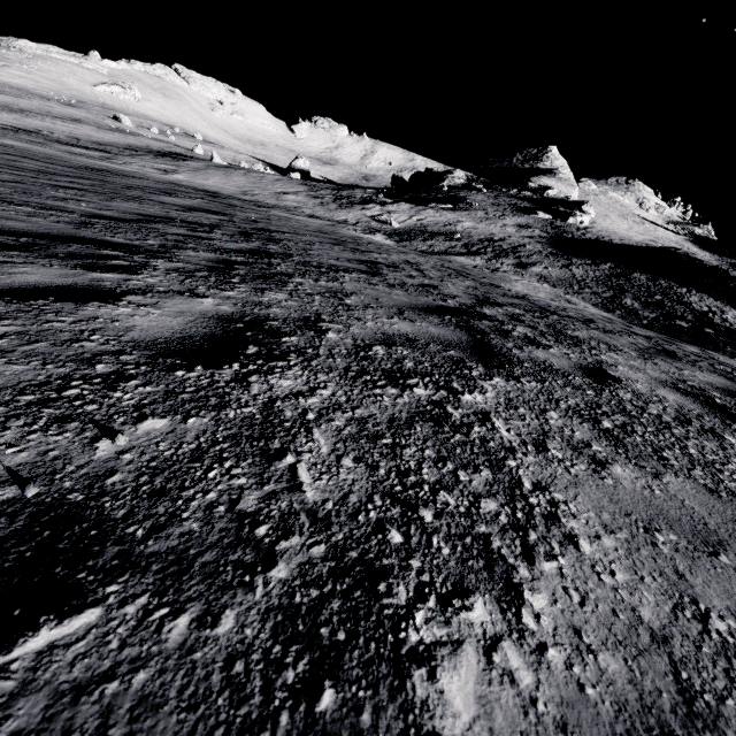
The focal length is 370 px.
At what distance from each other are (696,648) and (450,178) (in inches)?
2558

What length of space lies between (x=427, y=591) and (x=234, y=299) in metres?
2.57

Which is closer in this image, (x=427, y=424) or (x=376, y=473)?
(x=376, y=473)

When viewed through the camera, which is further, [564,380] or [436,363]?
[564,380]

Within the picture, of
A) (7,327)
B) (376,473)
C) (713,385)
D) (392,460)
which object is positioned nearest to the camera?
(376,473)

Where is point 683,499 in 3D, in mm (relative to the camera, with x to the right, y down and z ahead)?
(1343, 560, 1565)

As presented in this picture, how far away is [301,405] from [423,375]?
949 mm

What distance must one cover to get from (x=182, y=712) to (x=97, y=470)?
2.13ft

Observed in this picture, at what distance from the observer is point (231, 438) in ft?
4.07

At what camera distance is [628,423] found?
2.33 m

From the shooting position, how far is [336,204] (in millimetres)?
29641

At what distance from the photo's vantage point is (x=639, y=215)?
6034 cm

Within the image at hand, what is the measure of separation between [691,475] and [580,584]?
133 cm

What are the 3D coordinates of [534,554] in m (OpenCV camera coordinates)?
(0.47, 0.53, 1.05)

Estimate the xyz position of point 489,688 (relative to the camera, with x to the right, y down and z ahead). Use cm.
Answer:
(23, 60, 69)

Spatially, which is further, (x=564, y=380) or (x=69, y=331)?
(x=564, y=380)

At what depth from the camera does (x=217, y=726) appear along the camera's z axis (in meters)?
0.55

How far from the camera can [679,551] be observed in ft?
4.00

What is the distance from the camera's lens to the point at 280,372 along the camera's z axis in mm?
1828

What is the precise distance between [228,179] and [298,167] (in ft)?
172

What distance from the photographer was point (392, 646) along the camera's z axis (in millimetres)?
722

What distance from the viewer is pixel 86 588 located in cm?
69

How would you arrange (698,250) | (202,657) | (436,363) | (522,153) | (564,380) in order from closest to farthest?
1. (202,657)
2. (436,363)
3. (564,380)
4. (698,250)
5. (522,153)
